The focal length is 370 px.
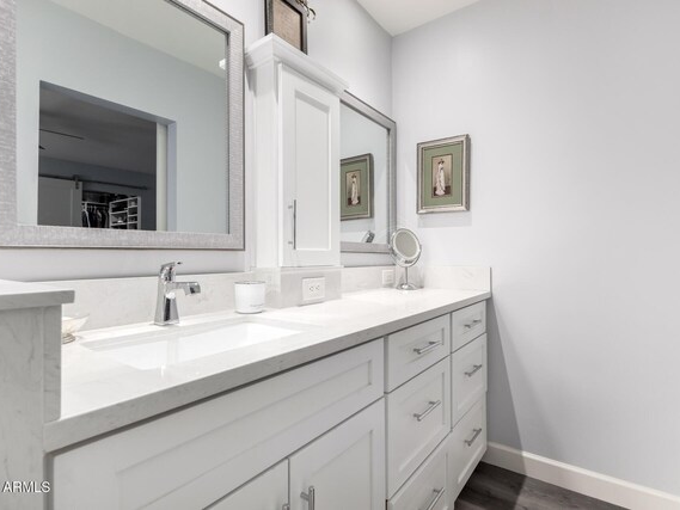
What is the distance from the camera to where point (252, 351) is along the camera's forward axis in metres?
0.70

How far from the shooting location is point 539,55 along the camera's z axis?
180 cm

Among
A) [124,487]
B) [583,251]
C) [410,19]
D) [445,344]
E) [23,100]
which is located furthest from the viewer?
[410,19]

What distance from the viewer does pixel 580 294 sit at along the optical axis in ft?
5.49

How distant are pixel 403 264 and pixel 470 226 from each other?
415mm

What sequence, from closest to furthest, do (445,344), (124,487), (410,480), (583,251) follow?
(124,487), (410,480), (445,344), (583,251)

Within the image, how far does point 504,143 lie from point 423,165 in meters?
0.45

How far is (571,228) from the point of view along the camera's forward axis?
1694mm

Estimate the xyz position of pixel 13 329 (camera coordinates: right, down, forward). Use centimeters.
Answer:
(-36, 8, 41)

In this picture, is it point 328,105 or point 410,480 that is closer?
point 410,480

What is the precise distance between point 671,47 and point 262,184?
69.1 inches

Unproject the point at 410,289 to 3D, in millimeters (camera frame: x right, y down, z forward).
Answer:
(383, 188, 1996)

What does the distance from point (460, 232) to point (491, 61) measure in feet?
3.00

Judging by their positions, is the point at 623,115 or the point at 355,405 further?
the point at 623,115

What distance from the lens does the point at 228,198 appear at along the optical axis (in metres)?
1.29

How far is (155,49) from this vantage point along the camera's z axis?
111cm

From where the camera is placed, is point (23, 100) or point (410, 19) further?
point (410, 19)

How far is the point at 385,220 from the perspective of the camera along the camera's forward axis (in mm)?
2182

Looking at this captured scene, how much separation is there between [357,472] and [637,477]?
1.43 metres

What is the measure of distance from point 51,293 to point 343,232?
153 cm

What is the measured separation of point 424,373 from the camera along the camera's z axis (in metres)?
1.24

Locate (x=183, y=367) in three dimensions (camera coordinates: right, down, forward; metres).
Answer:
(-0.25, 0.18, 0.61)

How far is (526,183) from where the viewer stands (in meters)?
1.82
